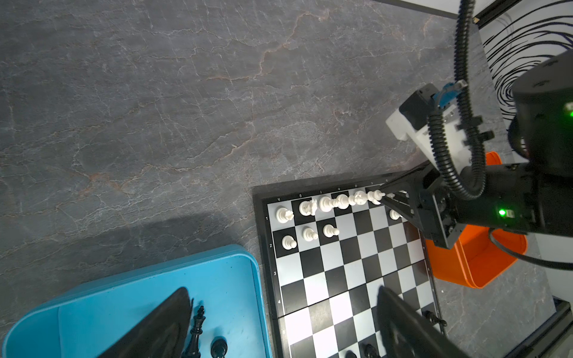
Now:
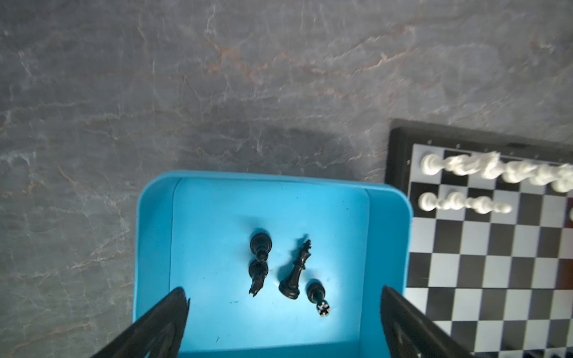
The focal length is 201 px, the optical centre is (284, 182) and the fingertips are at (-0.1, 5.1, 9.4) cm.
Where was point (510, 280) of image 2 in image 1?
[366, 277]
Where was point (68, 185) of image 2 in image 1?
out of view
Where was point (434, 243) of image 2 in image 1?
[303, 270]
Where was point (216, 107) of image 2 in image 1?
[93, 223]
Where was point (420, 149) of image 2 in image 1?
[273, 206]
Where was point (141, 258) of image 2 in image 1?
out of view
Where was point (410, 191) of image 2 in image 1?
[273, 239]
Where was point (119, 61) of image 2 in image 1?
out of view
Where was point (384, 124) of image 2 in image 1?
[246, 193]
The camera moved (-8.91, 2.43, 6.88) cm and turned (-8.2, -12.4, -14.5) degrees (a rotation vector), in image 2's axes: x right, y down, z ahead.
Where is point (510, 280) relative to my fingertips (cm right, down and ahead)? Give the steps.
Match in image 1: (366, 277)
Lens distortion: small
Corrected for the turn = (366, 277) rotated by (8.2, 12.4, 14.5) degrees = (389, 275)
Shift in x = 389 - 510 = -121 px
Pixels from centre = 389 - 284 = 105 px
Depth = (focal length × move right - pixels from centre × move ahead) / shift = (201 × (-8.91) - 105 × 6.88) / (-121) = (-1790.91 - 722.4) / (-121) = -2513.31 / (-121) = 20.8 cm
Right of the camera ≈ 23.5 cm
Down from the camera ≈ 9.5 cm
Offset = (right, down, depth) - fingertips = (23.5, 9.5, 20.8) - (-0.1, 5.1, 9.4) = (23.6, 4.4, 11.4) cm
Between the fingers? no
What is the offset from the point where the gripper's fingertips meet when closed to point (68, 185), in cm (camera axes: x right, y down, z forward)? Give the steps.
Match in image 1: out of view, so can't triangulate
Depth by eye ≈ 16.4 cm
Right of the camera ≈ -17.8 cm
Down from the camera ≈ 0.2 cm
Offset = (right, down, depth) - fingertips = (-17.8, 0.2, 16.4) - (-0.1, 5.1, 9.4) = (-17.7, -4.9, 7.0) cm
Between the fingers? no
